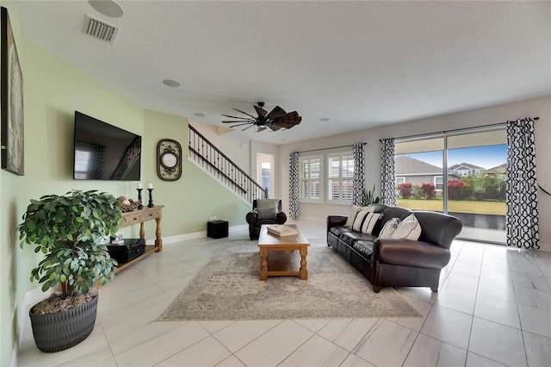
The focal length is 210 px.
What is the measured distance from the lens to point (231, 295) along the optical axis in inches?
96.0

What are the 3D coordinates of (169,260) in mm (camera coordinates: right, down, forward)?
(-1766, 1280, 3561)

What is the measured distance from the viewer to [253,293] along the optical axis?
8.11ft

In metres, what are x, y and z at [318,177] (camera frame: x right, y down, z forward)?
(1.45, -0.22, 7.31)

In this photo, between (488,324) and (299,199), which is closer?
(488,324)

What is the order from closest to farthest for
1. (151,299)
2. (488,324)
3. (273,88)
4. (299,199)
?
(488,324) → (151,299) → (273,88) → (299,199)

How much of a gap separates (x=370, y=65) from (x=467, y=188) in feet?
13.0

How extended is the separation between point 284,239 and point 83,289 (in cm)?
211

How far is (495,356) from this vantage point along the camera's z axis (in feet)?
5.16

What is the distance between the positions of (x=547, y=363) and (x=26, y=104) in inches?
199

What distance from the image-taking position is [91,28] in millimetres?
2094

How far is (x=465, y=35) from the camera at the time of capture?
87.8 inches

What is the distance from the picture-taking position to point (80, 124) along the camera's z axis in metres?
2.74

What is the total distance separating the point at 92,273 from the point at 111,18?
7.40 ft

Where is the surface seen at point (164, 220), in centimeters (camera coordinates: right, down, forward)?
(-237, 80, 455)

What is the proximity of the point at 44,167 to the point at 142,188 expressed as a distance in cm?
166

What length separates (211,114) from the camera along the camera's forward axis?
467 cm

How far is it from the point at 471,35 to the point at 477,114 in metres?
3.12

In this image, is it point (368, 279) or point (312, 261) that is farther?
point (312, 261)

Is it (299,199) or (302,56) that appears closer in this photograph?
(302,56)

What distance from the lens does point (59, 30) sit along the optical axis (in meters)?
2.14

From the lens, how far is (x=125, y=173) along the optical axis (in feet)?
12.0

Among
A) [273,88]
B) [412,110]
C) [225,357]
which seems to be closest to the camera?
[225,357]
